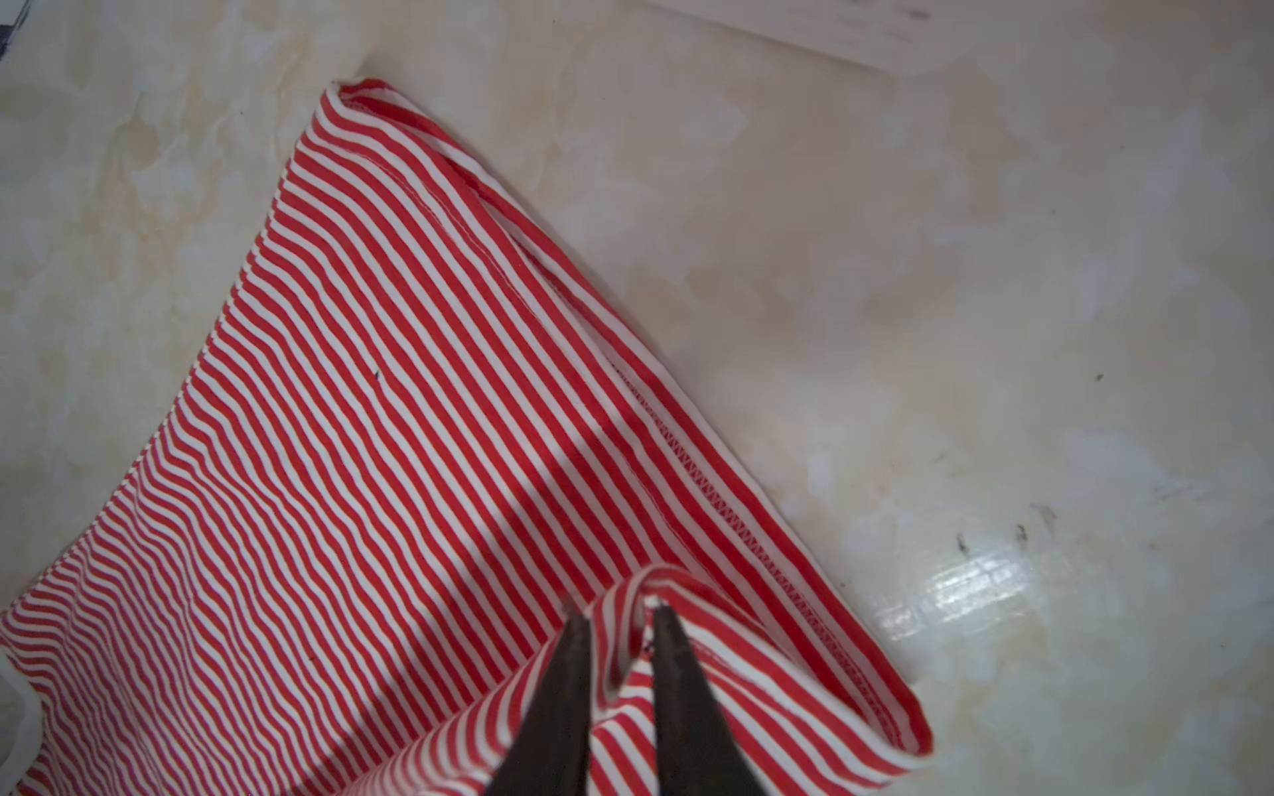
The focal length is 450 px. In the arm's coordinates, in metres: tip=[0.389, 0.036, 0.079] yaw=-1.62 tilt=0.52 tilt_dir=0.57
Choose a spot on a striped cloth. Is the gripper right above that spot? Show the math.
Striped cloth: at (431, 454)
Going straight down, the gripper lands at: (672, 530)
Gap right in the image ≈ -0.096 m
Gap up in the image ≈ 0.019 m
Image right, in the arm's axes = (cos(yaw), sin(yaw)) = (cos(-1.62), sin(-1.62)) = (-0.049, -0.999)
Image up, in the arm's axes = (-sin(yaw), cos(yaw)) = (0.999, -0.049)
Move = gap right × image right + gap up × image up = -0.096 × (-0.049, -0.999) + 0.019 × (0.999, -0.049) = (0.024, 0.095) m
Goal = tip + move = (0.389, 0.036) + (0.024, 0.095) = (0.413, 0.131) m
Distance to move = √(0.024² + 0.095²) = 0.098 m
Lined up (within 0.02 m)? 0.098 ≥ 0.02, so no
